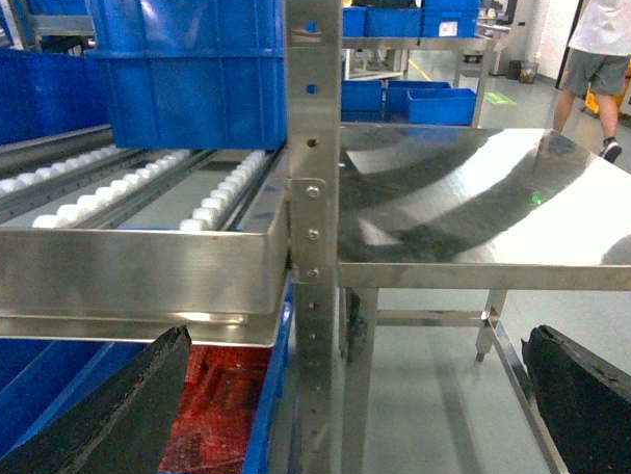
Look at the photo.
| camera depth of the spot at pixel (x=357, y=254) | 0.514 m. |
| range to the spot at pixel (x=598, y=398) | 0.077 m. |
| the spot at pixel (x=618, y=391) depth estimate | 0.072 m. |
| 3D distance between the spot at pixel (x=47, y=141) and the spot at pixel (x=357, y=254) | 0.568 m. |
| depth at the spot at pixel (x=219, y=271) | 0.327 m. |
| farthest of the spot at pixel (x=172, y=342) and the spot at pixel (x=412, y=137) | The spot at pixel (x=412, y=137). |
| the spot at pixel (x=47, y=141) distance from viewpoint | 0.705 m. |
